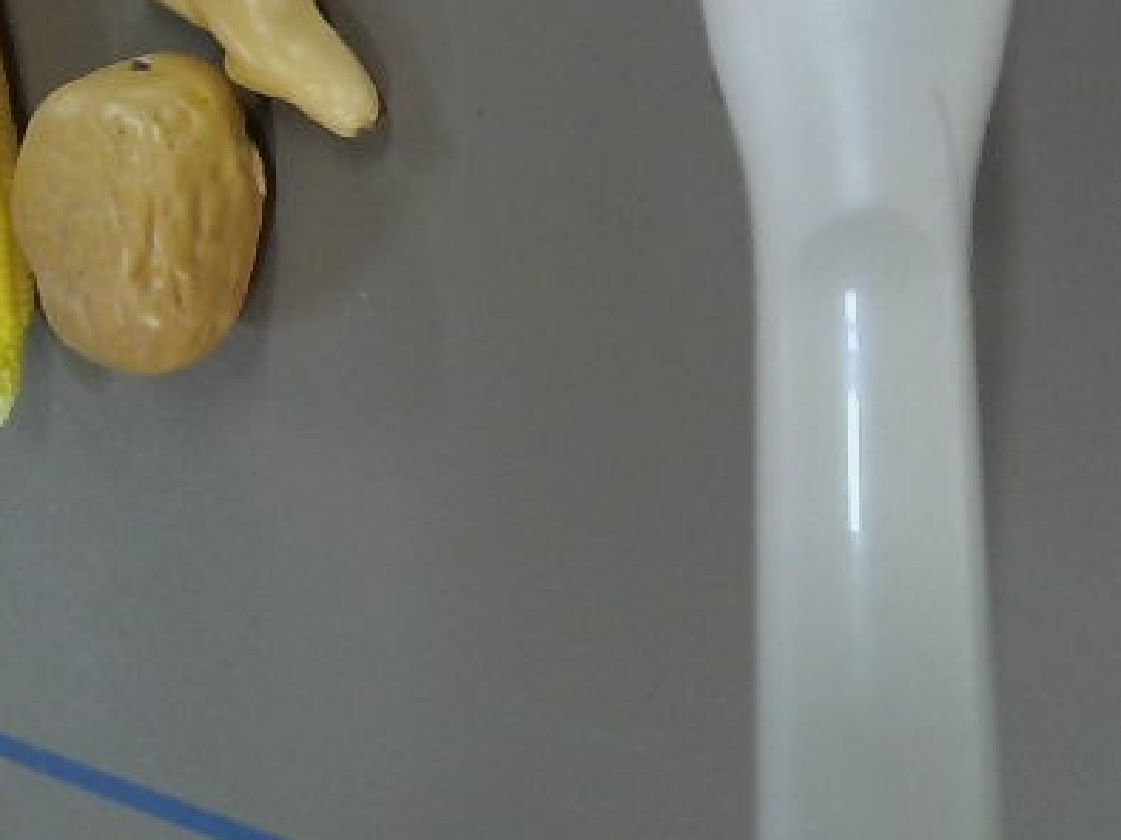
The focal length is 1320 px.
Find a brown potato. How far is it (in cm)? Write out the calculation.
Position in the image: (140, 175)
Edges: (95, 71), (194, 359)
Apparent span = √((194 - 95)² + (359 - 71)²) = 305 px
Real span ≈ 8.5 cm
Depth = focal length × real span / apparent span = 1320 × 8.5 / 305 = 36.8 cm
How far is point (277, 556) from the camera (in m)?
0.423
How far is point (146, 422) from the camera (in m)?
0.436
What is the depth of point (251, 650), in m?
0.435
